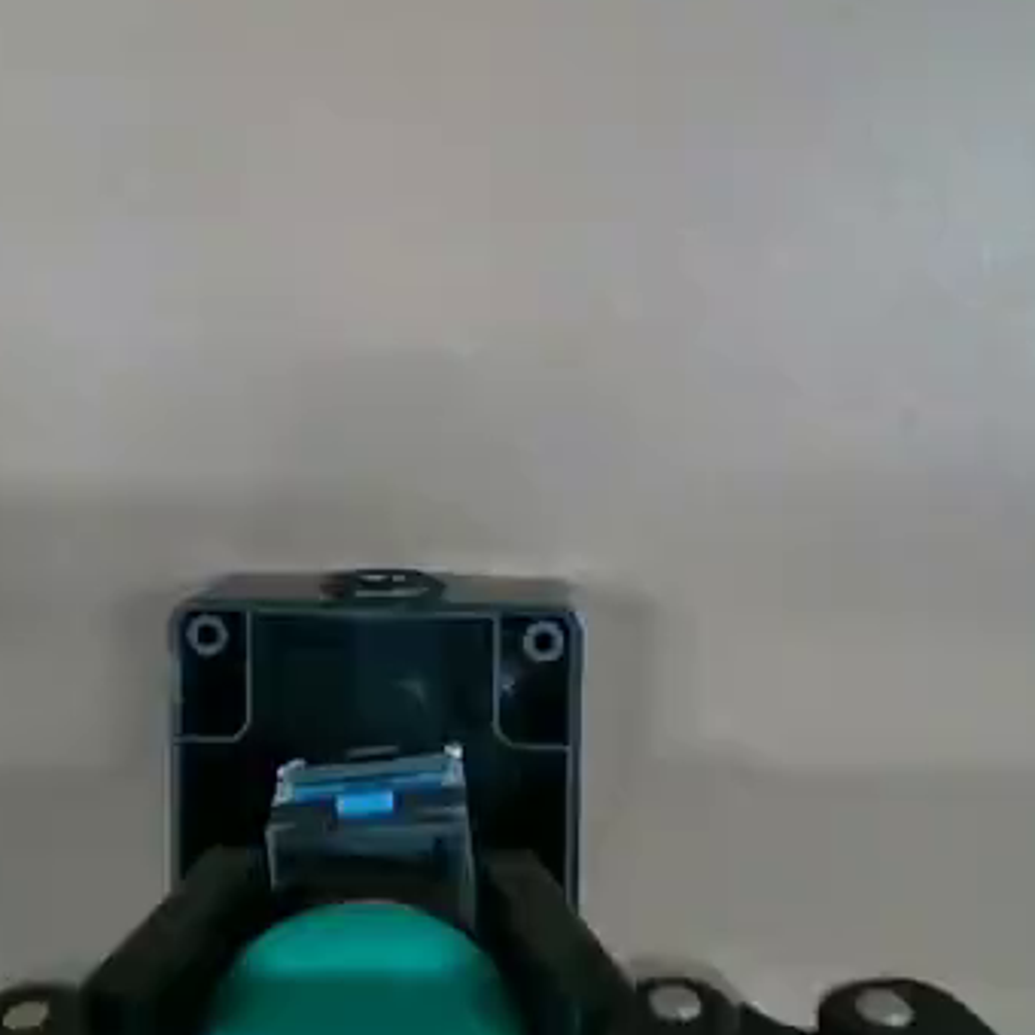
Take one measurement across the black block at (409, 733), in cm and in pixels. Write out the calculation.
Physical size ≈ 7.1 cm
Edge pixels: (173, 730), (581, 736)
Size in the image = sqrt((581 - 173)^2 + (736 - 730)^2) = 408 px
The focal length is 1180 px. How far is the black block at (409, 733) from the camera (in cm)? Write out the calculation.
Depth = focal length * physical size / size in the image = 1180 * 7.1 / 408 = 20.5 cm
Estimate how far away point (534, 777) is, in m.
0.204
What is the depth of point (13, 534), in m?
0.242
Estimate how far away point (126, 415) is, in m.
0.239
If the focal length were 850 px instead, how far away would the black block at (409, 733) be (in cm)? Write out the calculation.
Depth = focal length * physical size / size in the image = 850 * 7.1 / 408 = 14.8 cm
